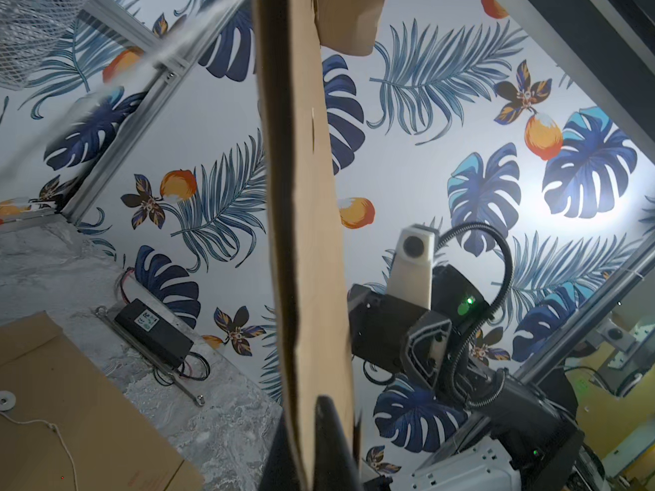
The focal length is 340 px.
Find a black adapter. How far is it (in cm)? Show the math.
Location: (154, 332)
Endpoints: (122, 308), (184, 356)
Span in pixels = sqrt((184 - 122)^2 + (356 - 308)^2) = 78 px
Physical span: about 13.7 cm
Distance from the camera = focal length * physical span / span in pixels = 340 * 13.7 / 78 = 59.7 cm
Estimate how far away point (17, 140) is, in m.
0.533
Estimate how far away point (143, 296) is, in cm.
71.0
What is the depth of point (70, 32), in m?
0.471
